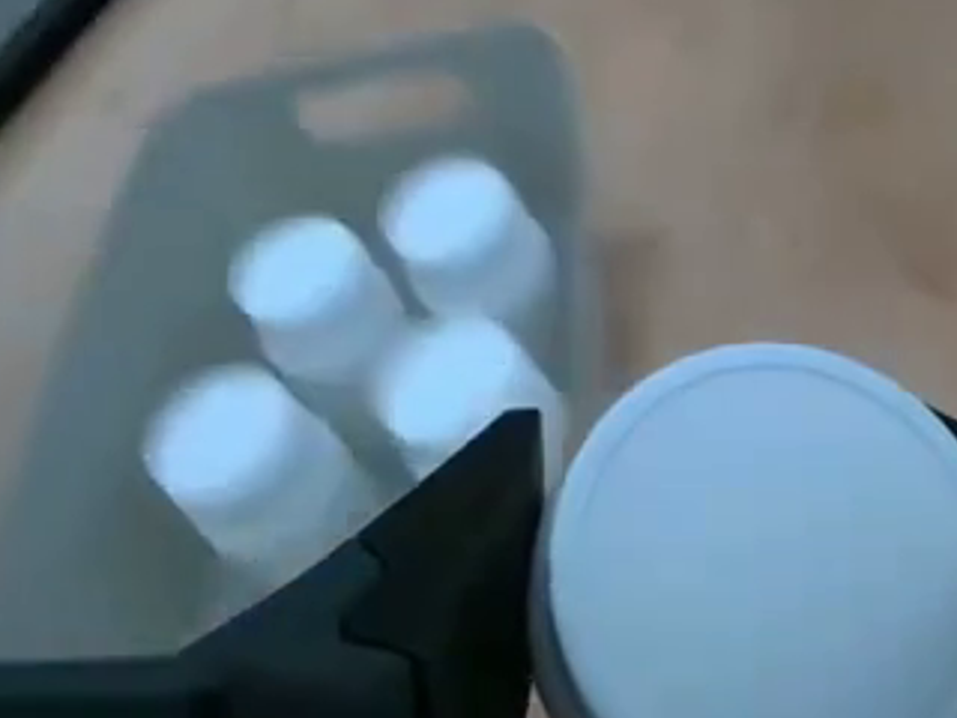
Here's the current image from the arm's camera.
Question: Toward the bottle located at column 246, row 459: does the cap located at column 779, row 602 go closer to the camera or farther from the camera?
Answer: farther

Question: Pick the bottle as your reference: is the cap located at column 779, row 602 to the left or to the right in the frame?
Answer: right

